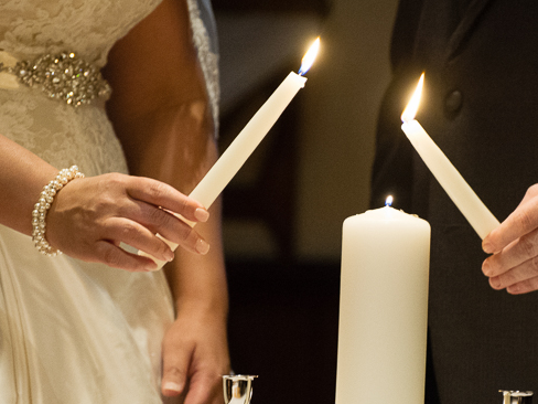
<question>Need depth of the beaded belt from the camera.</question>
<answer>1.35 meters</answer>
<question>Estimate the camera's range to pixel column 450, row 35.</question>
<answer>1.56 meters</answer>
<question>Hey, which is nearer the camera, pixel column 282, row 342 or the pearl bracelet?</question>
<answer>the pearl bracelet</answer>
